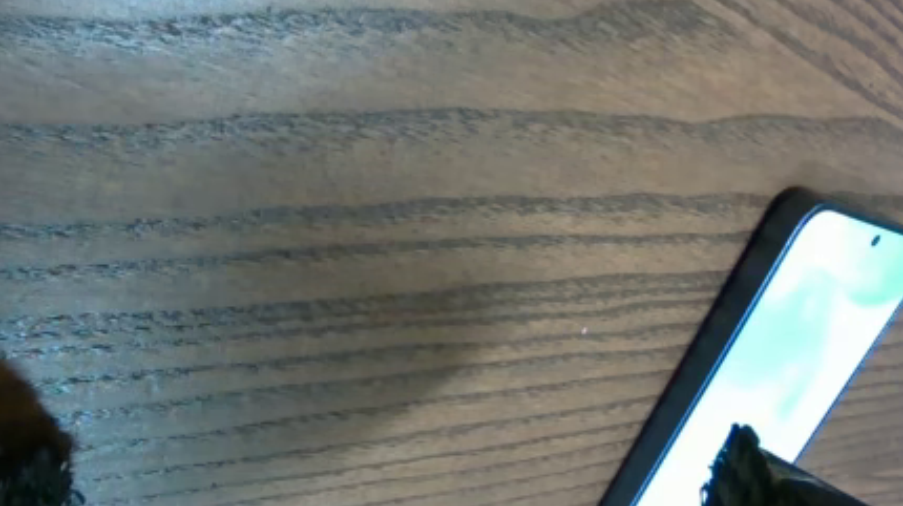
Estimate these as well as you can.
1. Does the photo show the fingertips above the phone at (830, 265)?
no
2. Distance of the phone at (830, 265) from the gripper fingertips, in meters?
0.129 m
